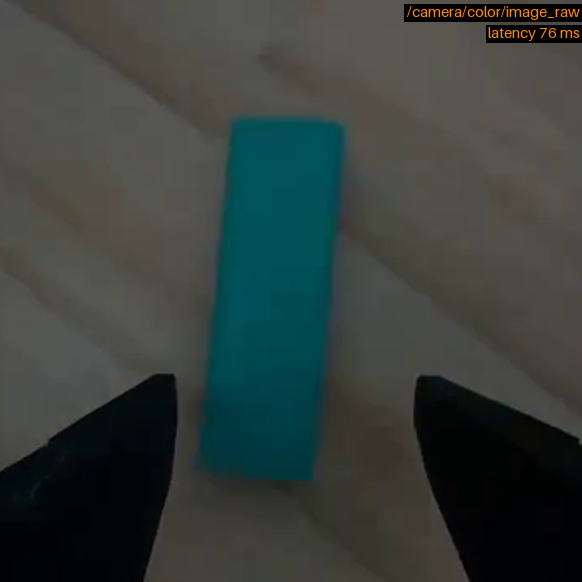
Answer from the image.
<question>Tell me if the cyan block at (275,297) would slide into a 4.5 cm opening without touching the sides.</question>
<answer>yes</answer>
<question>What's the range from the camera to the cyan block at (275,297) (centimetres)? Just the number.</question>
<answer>11.8</answer>
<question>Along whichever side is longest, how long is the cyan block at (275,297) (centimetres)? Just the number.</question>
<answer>7.9</answer>
